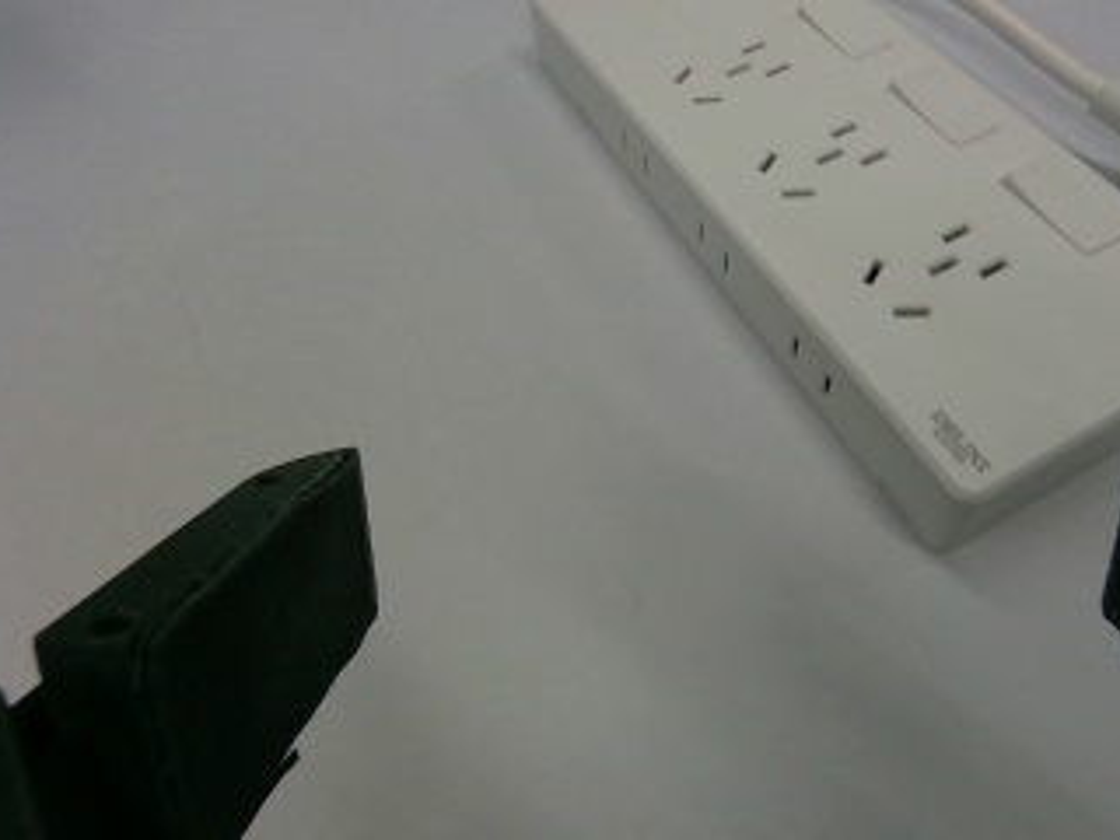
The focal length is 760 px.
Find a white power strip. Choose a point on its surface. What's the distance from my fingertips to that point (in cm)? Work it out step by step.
Where the fingertips would meet: pixel (727, 463), depth: about 11.2 cm
White power strip: pixel (995, 323), depth: about 16.4 cm
Ahead = object depth - fingertip depth = 16.4 - 11.2 = 5.2 cm
Right of the fingertips: about 6.2 cm
Down from the fingertips: about -2.7 cm
Total distance = sqrt(ahead^2 + right^2 + down^2) = sqrt(5.2^2 + 6.2^2 + (-2.7)^2) = 8.5 cm
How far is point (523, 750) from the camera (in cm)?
14.9
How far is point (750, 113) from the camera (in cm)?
20.6
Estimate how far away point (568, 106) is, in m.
0.254
